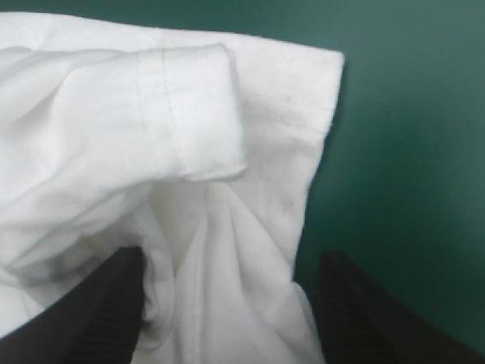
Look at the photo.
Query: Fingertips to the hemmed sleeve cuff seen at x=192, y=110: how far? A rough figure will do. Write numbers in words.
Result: fifty-two millimetres
